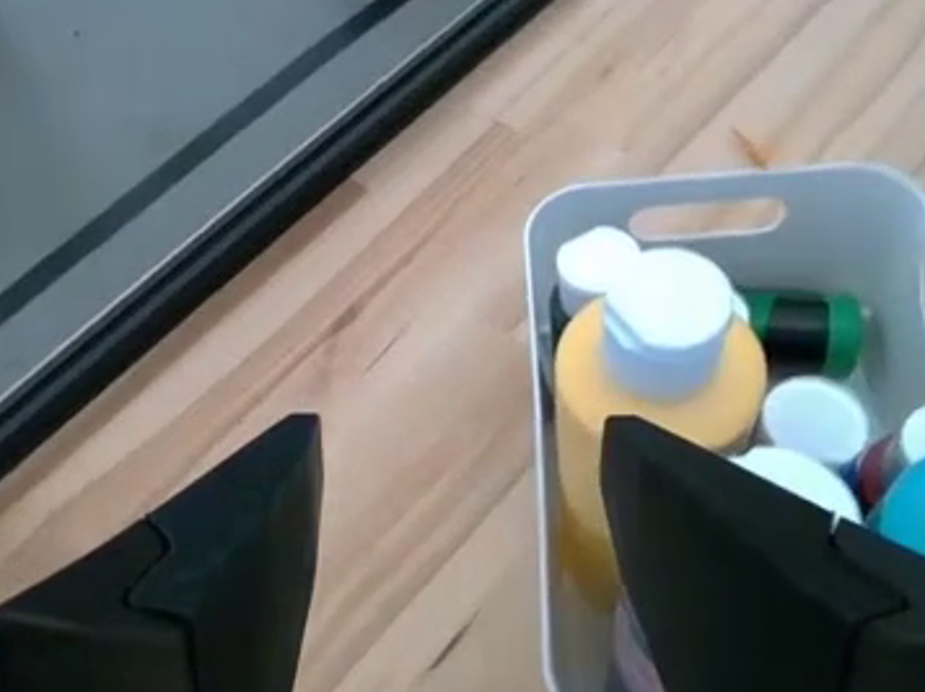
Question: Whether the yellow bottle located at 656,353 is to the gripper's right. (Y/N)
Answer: Y

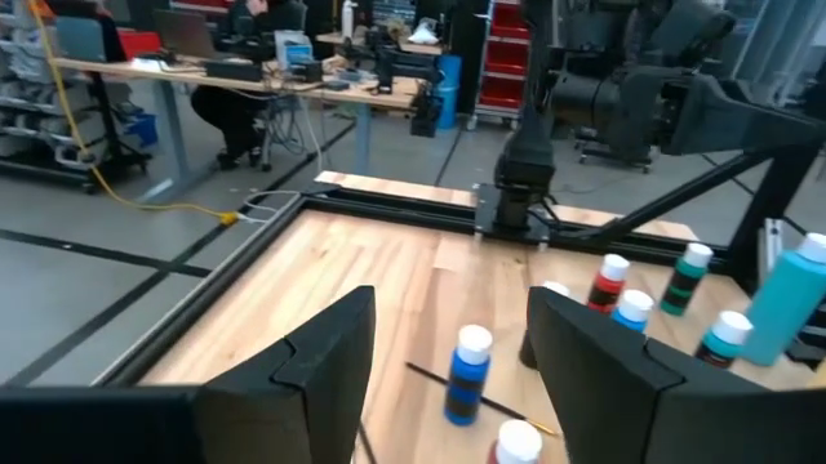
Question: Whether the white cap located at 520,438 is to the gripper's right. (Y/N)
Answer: Y

